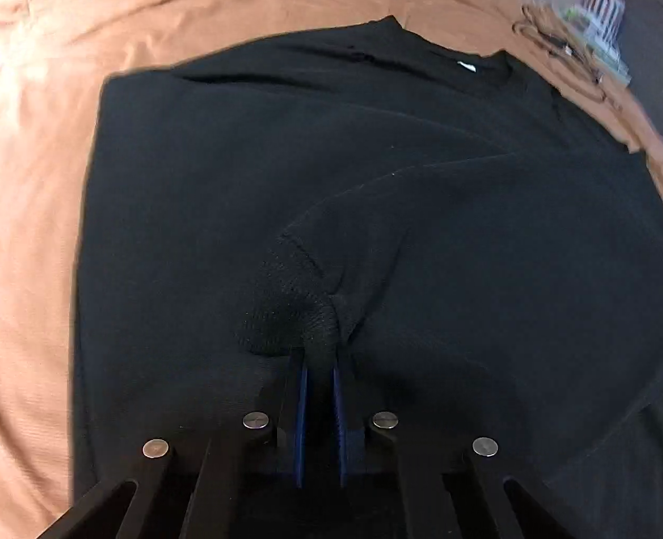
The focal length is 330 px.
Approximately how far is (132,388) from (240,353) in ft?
0.163

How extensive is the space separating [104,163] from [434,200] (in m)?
0.190

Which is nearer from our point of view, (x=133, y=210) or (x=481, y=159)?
(x=133, y=210)

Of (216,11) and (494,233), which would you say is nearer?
(494,233)

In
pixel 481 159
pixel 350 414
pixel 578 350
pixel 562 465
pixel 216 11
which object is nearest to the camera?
pixel 350 414

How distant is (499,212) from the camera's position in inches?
6.72

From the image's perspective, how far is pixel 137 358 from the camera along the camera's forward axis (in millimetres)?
115

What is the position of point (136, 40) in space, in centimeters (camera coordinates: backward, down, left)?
(-21.2, -22.3, 18.4)

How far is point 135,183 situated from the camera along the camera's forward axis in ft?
0.481

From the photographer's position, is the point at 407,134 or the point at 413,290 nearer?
the point at 413,290

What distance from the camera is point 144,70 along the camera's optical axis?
7.14 inches

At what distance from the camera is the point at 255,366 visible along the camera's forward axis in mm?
119

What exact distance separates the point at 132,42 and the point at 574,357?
16.88 inches

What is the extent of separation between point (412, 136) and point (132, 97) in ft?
0.623

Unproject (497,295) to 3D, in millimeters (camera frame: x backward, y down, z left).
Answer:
(-149, 13, -84)

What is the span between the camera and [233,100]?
176 mm

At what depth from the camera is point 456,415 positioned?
0.120 m

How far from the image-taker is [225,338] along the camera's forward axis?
0.125m

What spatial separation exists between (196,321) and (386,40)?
27.0 cm

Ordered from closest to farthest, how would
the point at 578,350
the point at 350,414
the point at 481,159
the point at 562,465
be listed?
the point at 350,414
the point at 562,465
the point at 578,350
the point at 481,159

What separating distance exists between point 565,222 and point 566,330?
80mm

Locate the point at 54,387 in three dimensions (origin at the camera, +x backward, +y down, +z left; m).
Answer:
(-0.099, 0.054, 0.125)

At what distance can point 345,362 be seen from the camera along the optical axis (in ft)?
0.358
